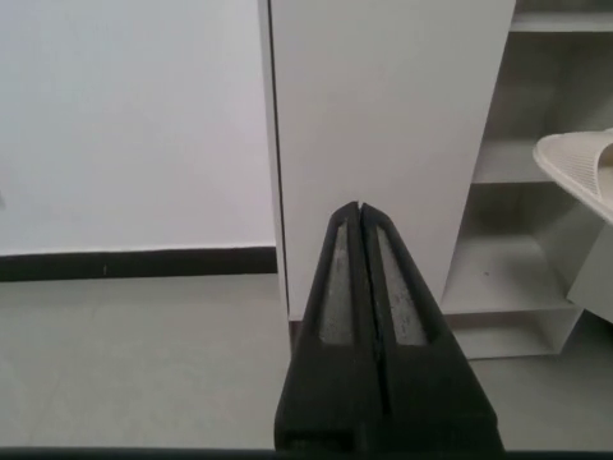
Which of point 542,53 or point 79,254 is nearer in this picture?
point 542,53

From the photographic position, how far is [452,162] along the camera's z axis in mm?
538

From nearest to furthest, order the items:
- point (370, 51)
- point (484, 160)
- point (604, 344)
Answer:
point (370, 51) → point (484, 160) → point (604, 344)

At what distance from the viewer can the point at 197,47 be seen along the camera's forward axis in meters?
0.722

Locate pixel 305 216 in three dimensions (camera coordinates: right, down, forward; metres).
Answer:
(-0.001, -0.019, 0.574)

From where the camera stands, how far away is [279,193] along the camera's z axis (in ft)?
1.762

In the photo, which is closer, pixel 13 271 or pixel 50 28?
pixel 50 28

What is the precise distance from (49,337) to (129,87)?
53.1cm

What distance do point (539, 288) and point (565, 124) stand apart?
31.1 centimetres

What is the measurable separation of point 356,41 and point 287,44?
0.246 ft

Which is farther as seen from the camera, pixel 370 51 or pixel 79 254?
pixel 79 254

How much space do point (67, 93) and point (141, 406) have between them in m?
0.580

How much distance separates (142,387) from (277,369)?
0.828 feet

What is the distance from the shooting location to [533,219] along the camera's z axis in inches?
33.65

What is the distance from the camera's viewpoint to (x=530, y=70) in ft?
2.460

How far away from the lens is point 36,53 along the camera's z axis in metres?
0.718

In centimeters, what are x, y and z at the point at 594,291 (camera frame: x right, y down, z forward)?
(51.1, 11.0, 69.9)

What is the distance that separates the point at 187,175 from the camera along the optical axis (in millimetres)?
847

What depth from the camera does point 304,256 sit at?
614 millimetres

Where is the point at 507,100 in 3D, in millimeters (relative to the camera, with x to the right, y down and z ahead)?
(393, -254, 787)

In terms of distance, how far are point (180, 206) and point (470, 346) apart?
2.206 feet

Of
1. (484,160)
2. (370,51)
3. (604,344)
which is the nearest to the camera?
(370,51)

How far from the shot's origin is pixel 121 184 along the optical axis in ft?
2.796
